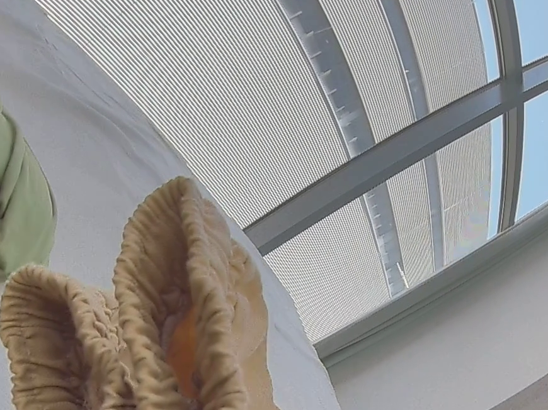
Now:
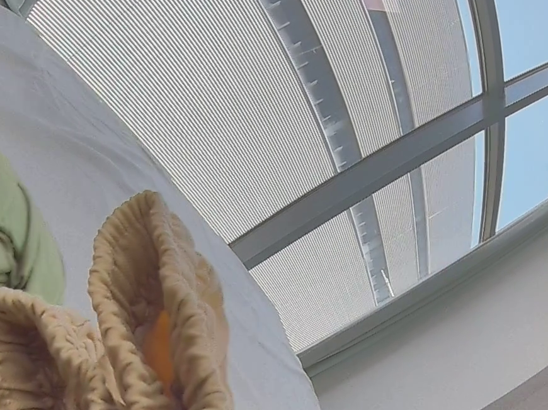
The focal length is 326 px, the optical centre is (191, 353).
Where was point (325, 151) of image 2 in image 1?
[338, 140]
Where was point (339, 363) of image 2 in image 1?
[353, 355]
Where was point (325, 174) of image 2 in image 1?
[339, 161]
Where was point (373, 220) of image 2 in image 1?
[388, 212]
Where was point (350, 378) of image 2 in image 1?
[364, 372]
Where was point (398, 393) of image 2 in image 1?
[413, 387]
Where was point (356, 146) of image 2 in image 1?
[370, 134]
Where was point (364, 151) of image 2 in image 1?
[377, 137]
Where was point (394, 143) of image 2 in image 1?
[408, 128]
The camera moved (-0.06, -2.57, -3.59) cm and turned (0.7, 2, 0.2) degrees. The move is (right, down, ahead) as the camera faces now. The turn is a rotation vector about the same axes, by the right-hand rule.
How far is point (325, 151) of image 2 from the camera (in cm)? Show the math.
Same point in image 1: (338, 140)
Lens distortion: too large to triangulate
Depth by eye ≈ 124.3 cm
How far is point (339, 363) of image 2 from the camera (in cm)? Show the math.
Same point in image 1: (353, 355)
Lens distortion: too large to triangulate
Depth by eye ≈ 214.4 cm
